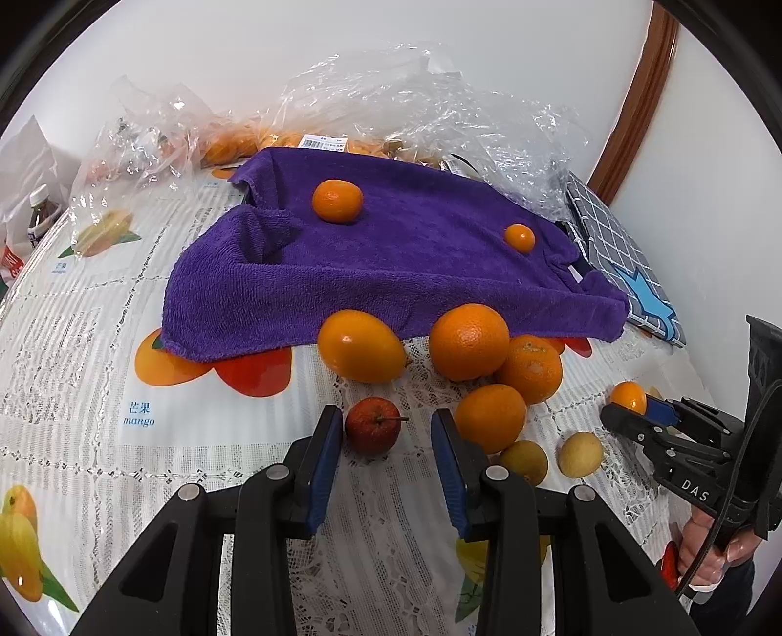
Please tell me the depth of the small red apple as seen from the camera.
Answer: 112 millimeters
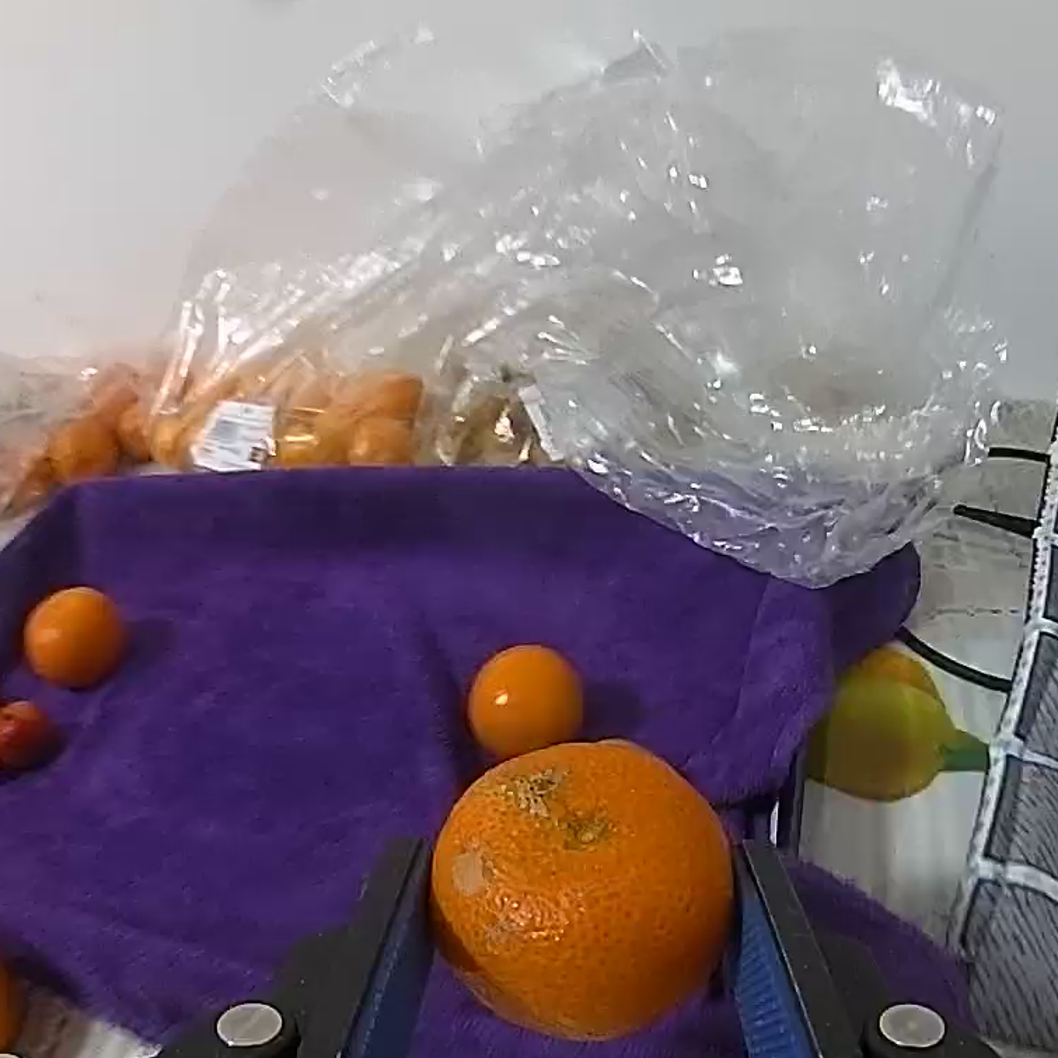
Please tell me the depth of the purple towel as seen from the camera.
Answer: 287 millimeters
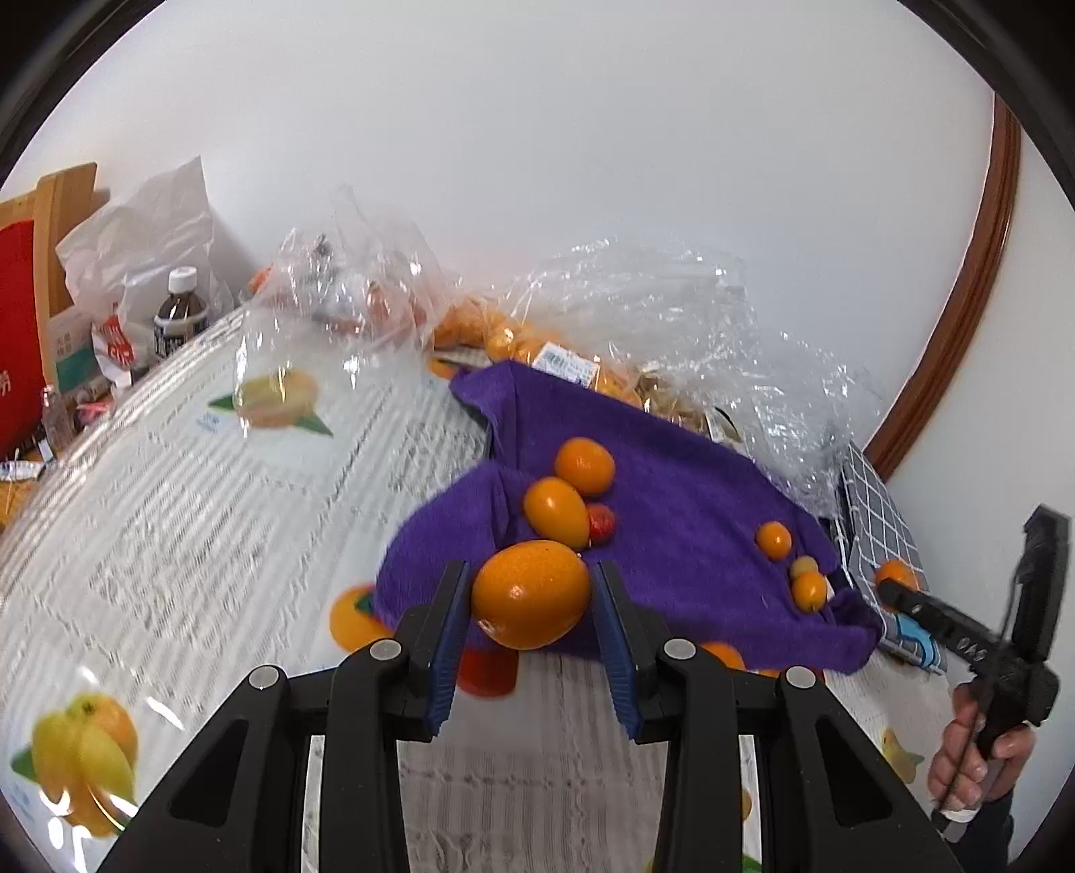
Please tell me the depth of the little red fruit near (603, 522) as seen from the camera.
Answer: 235 millimeters
